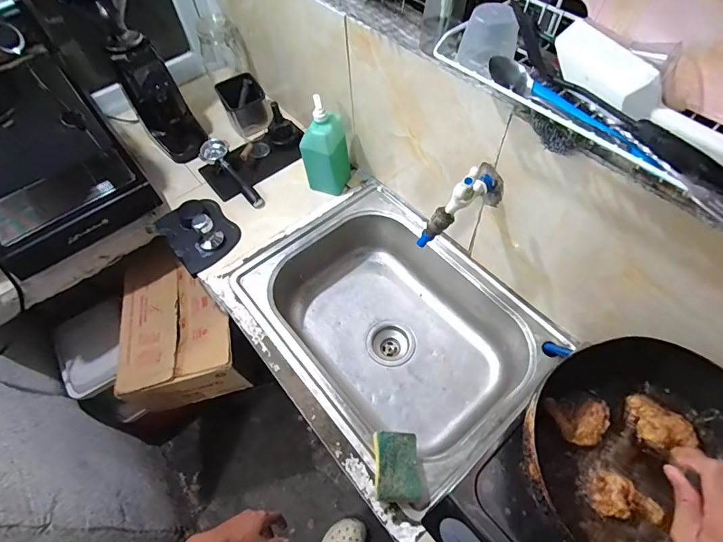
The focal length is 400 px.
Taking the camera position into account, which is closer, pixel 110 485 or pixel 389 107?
pixel 389 107

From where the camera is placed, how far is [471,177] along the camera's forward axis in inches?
22.85

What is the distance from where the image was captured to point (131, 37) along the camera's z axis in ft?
3.28

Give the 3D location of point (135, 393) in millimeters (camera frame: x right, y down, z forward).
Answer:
(-528, 286, 935)

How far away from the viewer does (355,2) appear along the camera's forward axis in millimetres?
761

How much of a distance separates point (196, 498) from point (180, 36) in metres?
1.63

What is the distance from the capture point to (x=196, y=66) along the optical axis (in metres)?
1.39

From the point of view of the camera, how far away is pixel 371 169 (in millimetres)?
1012

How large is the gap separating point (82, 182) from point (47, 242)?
16.4 cm

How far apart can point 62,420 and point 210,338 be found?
0.48 metres

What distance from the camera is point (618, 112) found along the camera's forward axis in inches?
16.74

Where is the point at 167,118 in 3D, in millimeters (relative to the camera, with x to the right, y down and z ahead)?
(-544, -425, 1117)

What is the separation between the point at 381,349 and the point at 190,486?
969 millimetres

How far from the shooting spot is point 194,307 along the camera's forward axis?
108.1cm

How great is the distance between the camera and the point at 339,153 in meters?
0.94

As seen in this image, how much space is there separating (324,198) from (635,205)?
67.1 cm

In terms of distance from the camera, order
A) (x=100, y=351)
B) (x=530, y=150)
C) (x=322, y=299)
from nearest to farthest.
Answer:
(x=530, y=150) → (x=322, y=299) → (x=100, y=351)

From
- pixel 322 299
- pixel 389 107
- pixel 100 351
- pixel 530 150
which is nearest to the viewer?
pixel 530 150

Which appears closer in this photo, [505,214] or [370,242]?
[505,214]

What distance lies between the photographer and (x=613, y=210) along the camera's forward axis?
21.13 inches

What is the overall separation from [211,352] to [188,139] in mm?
653

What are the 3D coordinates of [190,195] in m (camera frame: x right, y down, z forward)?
(-0.457, -0.202, 1.068)

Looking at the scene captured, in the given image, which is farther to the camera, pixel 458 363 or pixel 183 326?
pixel 183 326
